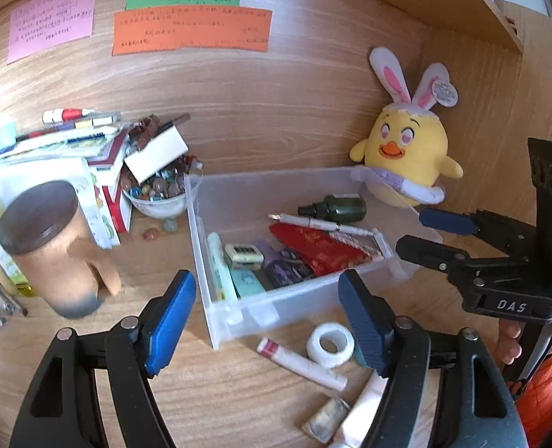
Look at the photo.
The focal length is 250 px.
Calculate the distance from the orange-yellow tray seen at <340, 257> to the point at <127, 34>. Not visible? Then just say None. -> None
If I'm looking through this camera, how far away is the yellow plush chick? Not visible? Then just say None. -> roughly 32.3 centimetres
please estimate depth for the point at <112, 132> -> roughly 19.0 centimetres
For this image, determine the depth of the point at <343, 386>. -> roughly 16.8 centimetres
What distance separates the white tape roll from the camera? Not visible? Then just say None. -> roughly 21.1 centimetres
